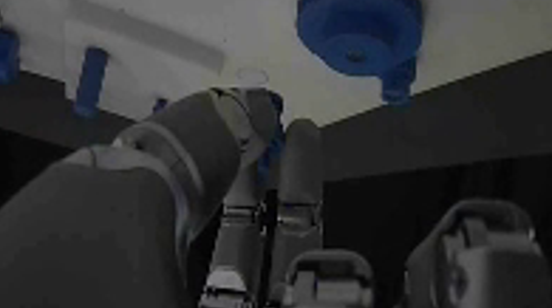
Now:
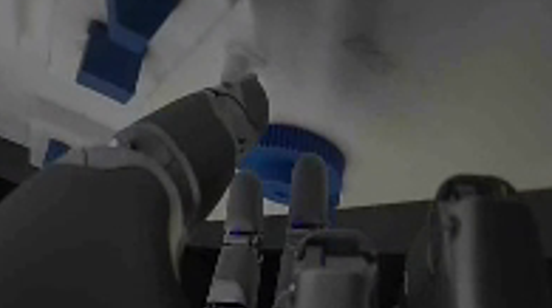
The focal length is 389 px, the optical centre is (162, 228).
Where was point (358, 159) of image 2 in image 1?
[435, 5]
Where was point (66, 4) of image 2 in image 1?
out of view
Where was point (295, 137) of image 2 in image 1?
out of view
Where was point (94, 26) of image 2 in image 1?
out of view
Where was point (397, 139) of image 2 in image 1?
out of view
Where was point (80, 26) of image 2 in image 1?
out of view
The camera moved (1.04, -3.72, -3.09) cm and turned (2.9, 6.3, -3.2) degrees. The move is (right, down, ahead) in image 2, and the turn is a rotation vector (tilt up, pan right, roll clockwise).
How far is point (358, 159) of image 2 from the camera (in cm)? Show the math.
Match in image 1: (435, 5)
Lens distortion: too large to triangulate
Depth ≈ 18.7 cm
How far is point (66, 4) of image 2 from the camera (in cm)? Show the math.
Match in image 1: out of view, so can't triangulate
Depth ≈ 12.8 cm
